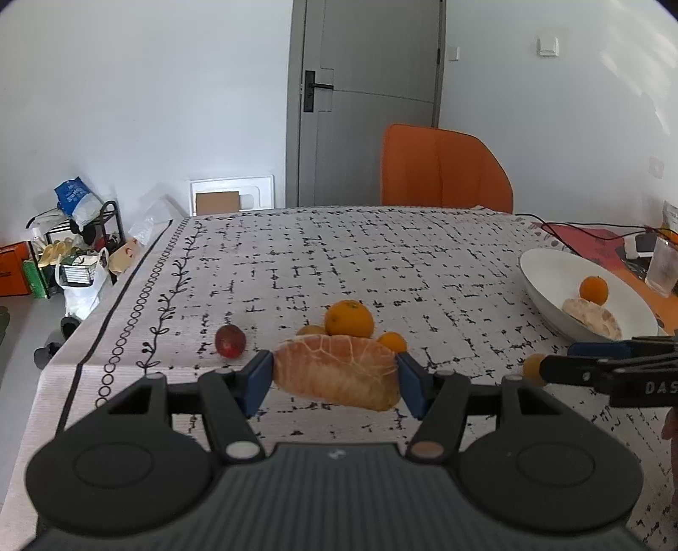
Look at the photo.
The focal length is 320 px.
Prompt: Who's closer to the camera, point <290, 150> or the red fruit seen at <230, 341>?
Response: The red fruit seen at <230, 341>.

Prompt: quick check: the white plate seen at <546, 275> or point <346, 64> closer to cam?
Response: The white plate seen at <546, 275>.

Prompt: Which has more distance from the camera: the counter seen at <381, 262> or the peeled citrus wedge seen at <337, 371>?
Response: The counter.

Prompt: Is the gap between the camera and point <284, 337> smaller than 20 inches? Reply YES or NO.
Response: YES.

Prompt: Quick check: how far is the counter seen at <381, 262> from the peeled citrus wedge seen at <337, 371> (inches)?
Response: About 10 inches.

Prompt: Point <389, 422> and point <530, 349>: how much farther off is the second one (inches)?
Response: About 2 inches.

